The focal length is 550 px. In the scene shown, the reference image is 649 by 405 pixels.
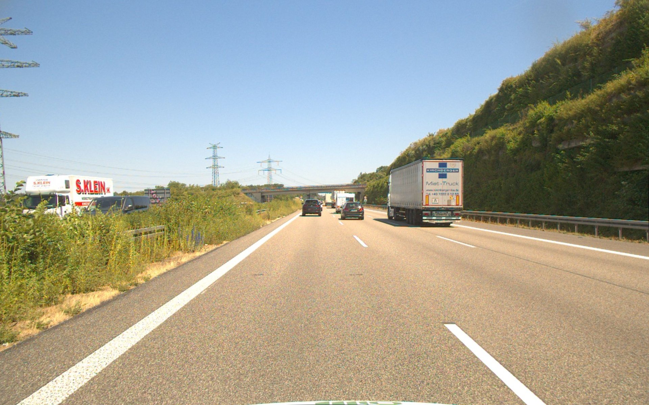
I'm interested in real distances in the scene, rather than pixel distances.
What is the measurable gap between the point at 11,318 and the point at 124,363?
2.59m

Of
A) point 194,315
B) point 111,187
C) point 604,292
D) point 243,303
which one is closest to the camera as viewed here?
point 194,315

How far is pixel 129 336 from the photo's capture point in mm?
6134

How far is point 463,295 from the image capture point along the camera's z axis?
8.96 metres

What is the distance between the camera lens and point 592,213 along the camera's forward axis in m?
30.9

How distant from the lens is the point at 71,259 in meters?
9.36

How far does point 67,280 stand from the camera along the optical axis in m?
8.87

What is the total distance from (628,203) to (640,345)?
77.1 ft

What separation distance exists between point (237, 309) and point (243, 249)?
31.1 ft

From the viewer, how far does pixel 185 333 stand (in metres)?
6.30

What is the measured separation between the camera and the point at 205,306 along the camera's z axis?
8040mm

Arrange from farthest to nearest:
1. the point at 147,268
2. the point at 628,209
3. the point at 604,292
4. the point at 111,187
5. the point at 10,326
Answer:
the point at 111,187 > the point at 628,209 > the point at 147,268 > the point at 604,292 > the point at 10,326

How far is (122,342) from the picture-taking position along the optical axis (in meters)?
5.86

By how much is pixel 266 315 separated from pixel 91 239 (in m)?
5.63

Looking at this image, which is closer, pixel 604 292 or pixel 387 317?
pixel 387 317

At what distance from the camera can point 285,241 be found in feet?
68.4

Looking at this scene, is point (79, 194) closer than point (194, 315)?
No

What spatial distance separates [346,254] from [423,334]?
9.70m

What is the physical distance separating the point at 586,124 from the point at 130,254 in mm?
29821

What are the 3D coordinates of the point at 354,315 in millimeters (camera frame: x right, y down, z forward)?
(336, 1518, 7484)

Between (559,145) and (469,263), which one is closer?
(469,263)

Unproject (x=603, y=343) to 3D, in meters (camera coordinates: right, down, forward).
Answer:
(3.01, 1.51, 6.00)

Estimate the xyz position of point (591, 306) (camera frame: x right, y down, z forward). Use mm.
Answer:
(3823, 1503, 7989)
